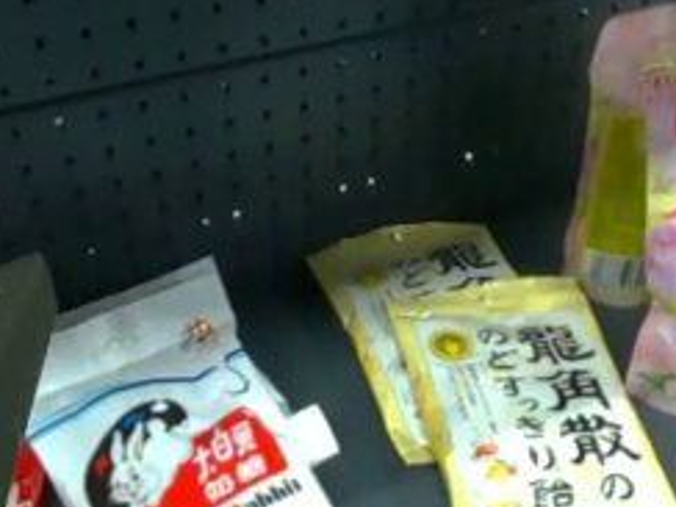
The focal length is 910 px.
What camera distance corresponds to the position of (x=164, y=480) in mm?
472

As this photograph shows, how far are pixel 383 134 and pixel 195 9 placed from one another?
6.23 inches

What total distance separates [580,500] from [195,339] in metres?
0.239

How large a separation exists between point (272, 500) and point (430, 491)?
3.80 inches

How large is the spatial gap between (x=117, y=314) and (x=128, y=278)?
0.076 m

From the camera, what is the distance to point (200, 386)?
514mm

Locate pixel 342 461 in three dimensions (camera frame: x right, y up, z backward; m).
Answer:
(0.003, -0.123, -0.526)

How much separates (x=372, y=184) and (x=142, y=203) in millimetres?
162

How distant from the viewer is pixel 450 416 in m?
0.521

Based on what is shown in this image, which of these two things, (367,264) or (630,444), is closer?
(630,444)

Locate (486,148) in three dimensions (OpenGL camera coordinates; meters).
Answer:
(0.107, 0.075, -0.666)

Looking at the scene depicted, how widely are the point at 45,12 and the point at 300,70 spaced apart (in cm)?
15.5

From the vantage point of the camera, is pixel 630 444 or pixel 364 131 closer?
pixel 630 444

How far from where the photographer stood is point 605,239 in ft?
1.940

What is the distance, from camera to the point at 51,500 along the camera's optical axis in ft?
1.571

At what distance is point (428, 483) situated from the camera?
0.515 meters

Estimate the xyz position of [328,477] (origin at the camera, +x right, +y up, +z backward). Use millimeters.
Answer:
(-5, -131, -518)

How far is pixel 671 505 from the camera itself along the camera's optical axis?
498mm

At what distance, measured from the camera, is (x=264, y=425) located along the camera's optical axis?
0.497 meters

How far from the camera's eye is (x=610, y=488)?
19.57 inches
